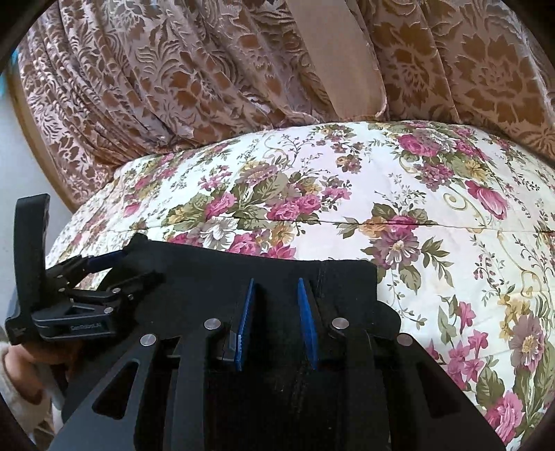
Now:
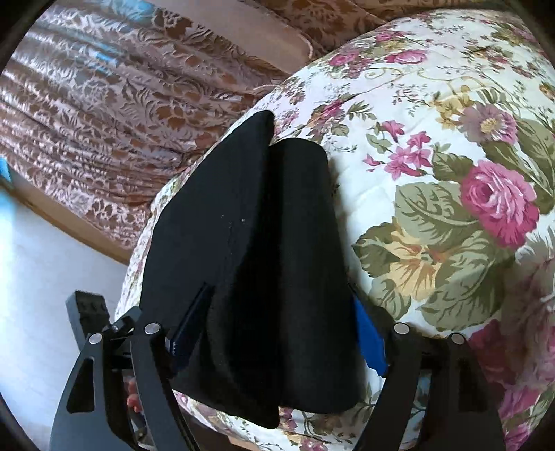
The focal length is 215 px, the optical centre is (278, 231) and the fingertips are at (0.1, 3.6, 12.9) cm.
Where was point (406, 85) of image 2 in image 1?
[486, 250]
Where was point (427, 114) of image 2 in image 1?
[495, 309]
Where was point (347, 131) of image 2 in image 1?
[418, 285]
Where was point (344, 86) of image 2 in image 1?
[418, 194]
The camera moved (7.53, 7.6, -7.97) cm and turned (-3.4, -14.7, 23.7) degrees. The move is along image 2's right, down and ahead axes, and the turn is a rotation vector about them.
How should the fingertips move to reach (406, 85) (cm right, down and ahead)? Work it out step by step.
Match in image 1: (486, 250)
Lens distortion: too large to triangulate
Depth ~ 15.1 cm
Right of the camera ~ 13.0 cm
Down from the camera ~ -14.9 cm
From the fingertips = (right, down, depth) - fingertips = (13.0, -14.9, 15.1) - (0.1, 3.6, 12.9) = (12.9, -18.5, 2.2) cm
Between the fingers? no
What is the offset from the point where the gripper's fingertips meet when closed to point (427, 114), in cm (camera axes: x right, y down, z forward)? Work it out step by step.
Match in image 1: (495, 309)
Lens distortion: too large to triangulate
Depth ~ 12.3 cm
Right of the camera ~ 12.1 cm
Down from the camera ~ -9.6 cm
From the fingertips = (right, down, depth) - fingertips = (12.1, -9.6, 12.3) - (0.1, 3.6, 12.9) = (12.0, -13.2, -0.6) cm
Between the fingers? no
